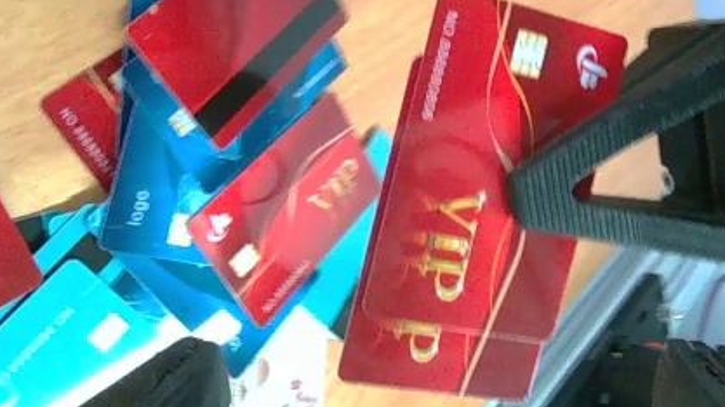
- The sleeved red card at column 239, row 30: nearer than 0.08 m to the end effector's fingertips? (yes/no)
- No.
